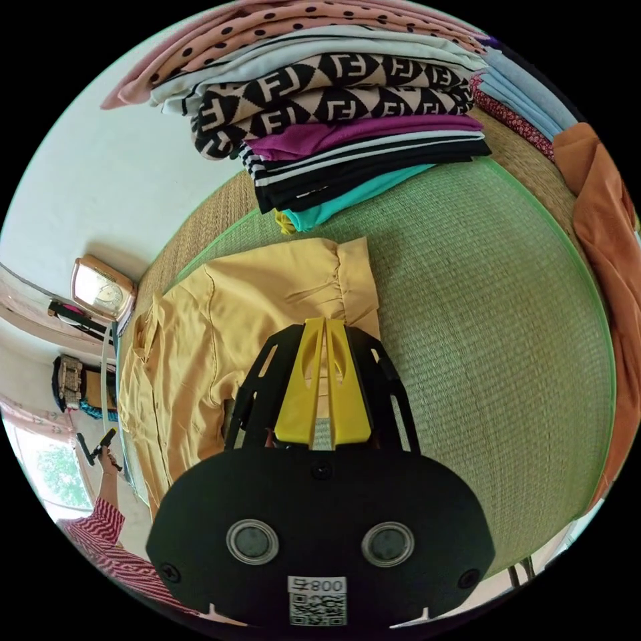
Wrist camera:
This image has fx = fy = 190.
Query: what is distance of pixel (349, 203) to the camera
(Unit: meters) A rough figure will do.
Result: 0.22 meters
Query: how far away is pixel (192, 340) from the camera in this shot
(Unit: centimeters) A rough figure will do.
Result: 33 centimeters
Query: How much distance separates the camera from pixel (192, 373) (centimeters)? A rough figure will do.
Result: 31 centimeters
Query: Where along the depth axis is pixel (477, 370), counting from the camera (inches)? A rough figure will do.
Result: 6 inches
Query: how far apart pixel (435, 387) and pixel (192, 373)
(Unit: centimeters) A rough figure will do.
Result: 40 centimeters
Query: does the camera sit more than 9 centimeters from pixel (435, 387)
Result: yes
